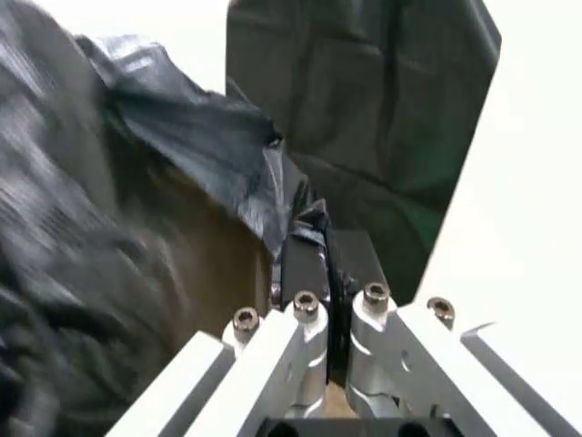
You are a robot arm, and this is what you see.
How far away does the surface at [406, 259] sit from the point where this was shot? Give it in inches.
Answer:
15.0 inches or so.
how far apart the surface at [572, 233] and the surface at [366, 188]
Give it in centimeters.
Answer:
Approximately 23.9 centimeters.
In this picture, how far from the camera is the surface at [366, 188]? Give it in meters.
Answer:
0.374 meters or so.
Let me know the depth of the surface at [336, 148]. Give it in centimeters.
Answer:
Depth: 37.3 centimeters.
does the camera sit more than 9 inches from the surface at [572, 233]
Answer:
yes
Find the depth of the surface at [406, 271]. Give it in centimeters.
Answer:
Somewhere near 38.8 centimeters.
